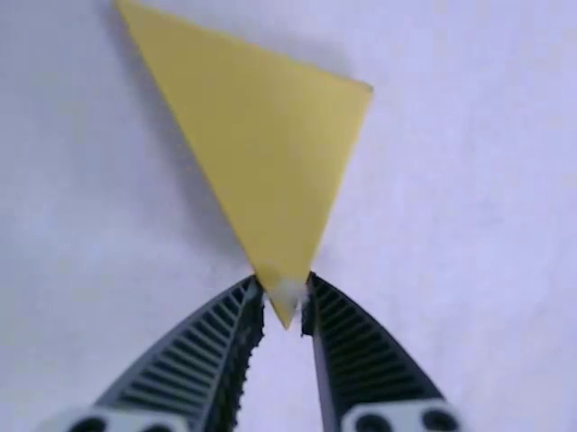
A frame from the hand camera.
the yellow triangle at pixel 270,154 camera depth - 4 in
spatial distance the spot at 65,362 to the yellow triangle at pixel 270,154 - 4 in
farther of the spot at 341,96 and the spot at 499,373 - The spot at 499,373
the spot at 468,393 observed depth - 6 in
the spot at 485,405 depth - 6 in
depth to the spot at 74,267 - 5 in
